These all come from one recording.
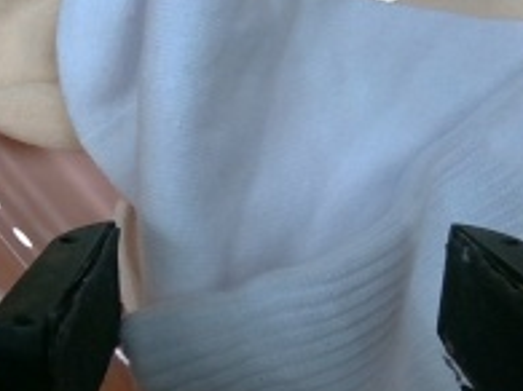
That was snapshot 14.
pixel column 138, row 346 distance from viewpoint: 0.086 meters
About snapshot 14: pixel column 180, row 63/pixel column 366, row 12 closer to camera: Pixel column 180, row 63
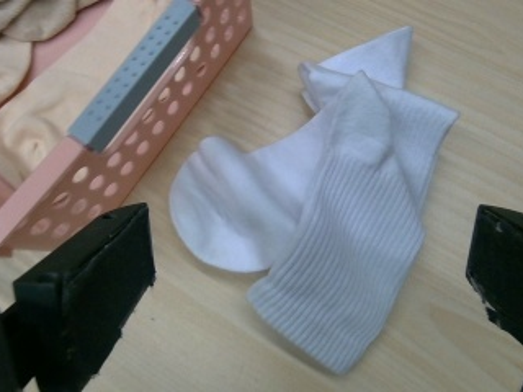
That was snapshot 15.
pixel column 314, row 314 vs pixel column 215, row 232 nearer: Pixel column 314, row 314
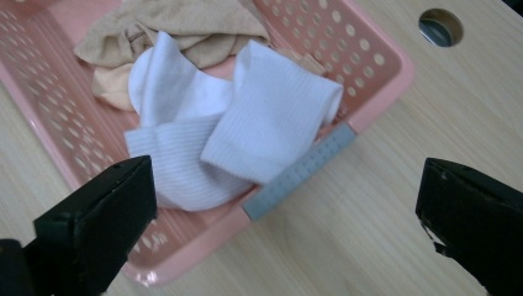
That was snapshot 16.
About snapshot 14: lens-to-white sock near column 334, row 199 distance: 0.136 meters
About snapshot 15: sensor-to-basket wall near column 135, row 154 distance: 0.206 meters
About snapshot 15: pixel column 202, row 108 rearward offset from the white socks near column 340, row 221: 0.057 meters
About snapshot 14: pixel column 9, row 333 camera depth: 0.062 meters
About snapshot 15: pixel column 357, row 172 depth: 0.180 meters
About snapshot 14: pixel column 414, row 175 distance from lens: 0.134 meters
